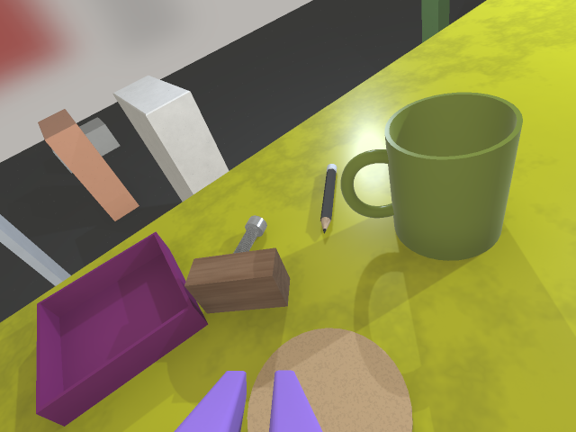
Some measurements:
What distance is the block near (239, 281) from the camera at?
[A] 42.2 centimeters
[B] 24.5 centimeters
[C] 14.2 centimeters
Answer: [B] 24.5 centimeters
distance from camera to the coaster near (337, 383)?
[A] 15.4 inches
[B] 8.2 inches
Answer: [B] 8.2 inches
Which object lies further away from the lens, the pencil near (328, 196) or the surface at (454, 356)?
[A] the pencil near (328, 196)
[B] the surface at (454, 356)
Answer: [A] the pencil near (328, 196)
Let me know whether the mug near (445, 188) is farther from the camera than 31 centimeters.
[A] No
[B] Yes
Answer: [A] No
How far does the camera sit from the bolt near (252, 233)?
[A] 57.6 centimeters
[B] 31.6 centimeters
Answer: [B] 31.6 centimeters
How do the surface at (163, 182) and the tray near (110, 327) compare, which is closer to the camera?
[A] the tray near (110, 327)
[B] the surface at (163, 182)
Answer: [A] the tray near (110, 327)
